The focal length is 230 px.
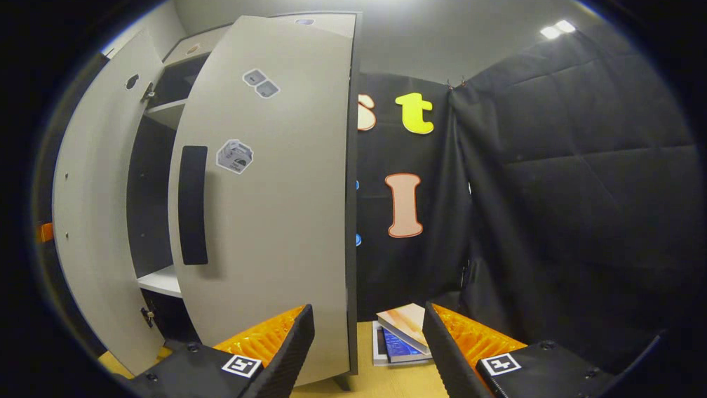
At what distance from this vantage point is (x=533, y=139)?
0.596 m

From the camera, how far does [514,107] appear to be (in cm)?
66.3

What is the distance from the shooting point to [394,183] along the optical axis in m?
0.983

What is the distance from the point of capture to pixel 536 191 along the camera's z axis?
23.79 inches

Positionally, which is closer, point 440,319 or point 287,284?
point 440,319

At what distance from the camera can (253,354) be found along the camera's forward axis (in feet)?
0.244

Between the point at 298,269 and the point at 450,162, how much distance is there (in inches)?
38.12

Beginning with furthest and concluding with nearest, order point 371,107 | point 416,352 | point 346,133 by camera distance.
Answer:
point 371,107
point 416,352
point 346,133

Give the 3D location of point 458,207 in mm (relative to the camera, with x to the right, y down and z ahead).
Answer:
(498, 40, 987)

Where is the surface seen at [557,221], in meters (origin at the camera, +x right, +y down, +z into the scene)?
(0.662, 0.066, 0.502)

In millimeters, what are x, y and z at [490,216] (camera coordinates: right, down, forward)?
(596, 77, 847)

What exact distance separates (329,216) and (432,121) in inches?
38.46

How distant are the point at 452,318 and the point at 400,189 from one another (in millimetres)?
899

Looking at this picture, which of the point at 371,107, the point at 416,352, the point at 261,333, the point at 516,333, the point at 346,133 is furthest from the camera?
the point at 371,107

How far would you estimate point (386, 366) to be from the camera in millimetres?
468

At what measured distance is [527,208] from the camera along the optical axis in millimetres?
645

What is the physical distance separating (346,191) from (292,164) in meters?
0.091

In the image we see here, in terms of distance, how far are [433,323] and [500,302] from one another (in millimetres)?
978

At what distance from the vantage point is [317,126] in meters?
0.308

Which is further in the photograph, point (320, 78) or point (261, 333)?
point (320, 78)

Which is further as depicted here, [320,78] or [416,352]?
[416,352]

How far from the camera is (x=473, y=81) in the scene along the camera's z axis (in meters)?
0.884

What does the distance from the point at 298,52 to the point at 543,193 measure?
0.830 m
